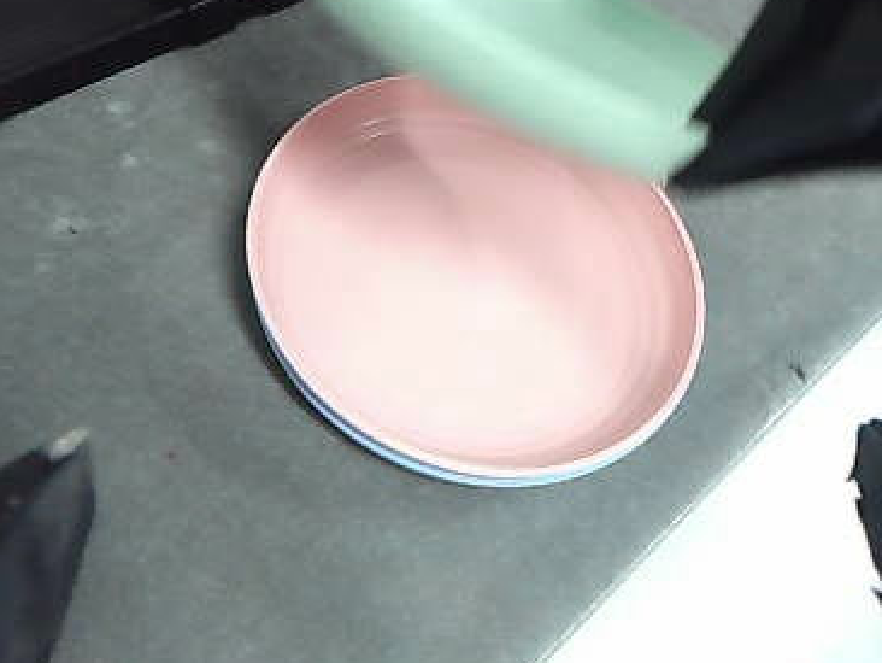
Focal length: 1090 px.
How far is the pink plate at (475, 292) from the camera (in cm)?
45.2
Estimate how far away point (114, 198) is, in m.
0.480
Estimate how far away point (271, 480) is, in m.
0.423
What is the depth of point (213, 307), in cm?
46.1
